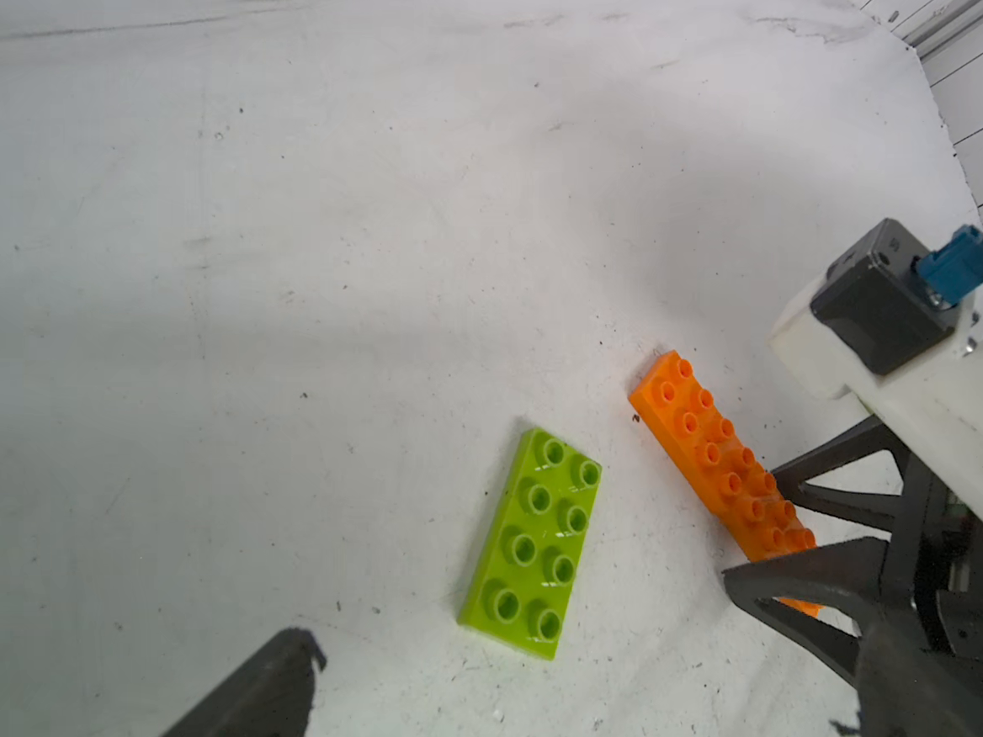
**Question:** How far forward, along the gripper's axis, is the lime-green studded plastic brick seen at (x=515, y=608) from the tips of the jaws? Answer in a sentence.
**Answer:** The axial distance from the jaws to the lime-green studded plastic brick seen at (x=515, y=608) is 5.5 cm.

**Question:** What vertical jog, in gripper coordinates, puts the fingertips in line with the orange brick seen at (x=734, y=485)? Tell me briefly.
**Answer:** It's 8.2 cm down in the gripper's frame.

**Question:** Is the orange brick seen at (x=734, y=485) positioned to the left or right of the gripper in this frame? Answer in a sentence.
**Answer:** The orange brick seen at (x=734, y=485) is positioned to the gripper's right.

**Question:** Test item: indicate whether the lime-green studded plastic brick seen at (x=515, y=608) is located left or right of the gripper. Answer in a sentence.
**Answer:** The lateral correction needed for the lime-green studded plastic brick seen at (x=515, y=608) is to the left.

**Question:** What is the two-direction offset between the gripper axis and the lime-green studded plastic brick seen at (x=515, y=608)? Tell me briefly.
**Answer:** The gripper should go 1.4 cm left and 6.0 cm down.

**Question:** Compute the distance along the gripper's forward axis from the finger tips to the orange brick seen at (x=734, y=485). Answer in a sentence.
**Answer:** Counting only the direction the gripper points, the orange brick seen at (x=734, y=485) is ahead of the jaw tips by 13.0 cm.

